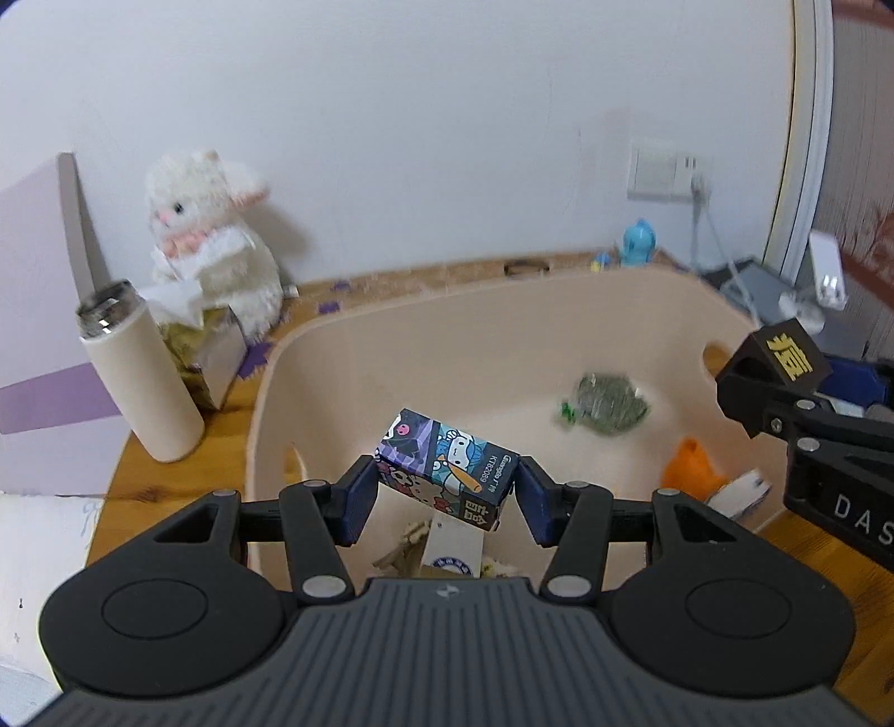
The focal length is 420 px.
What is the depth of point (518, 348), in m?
0.290
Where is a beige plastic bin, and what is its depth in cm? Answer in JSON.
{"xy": [485, 359], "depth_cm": 28.8}
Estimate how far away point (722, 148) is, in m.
0.515
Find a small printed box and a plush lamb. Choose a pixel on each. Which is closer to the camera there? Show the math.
Small printed box: at (461, 475), depth ≈ 13.7 cm
Plush lamb: at (196, 195), depth ≈ 34.3 cm
Compare the depths: 13.7 < 34.3
Closer to the camera: small printed box
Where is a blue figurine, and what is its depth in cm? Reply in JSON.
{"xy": [637, 248], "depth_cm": 50.8}
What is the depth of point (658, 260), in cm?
55.8
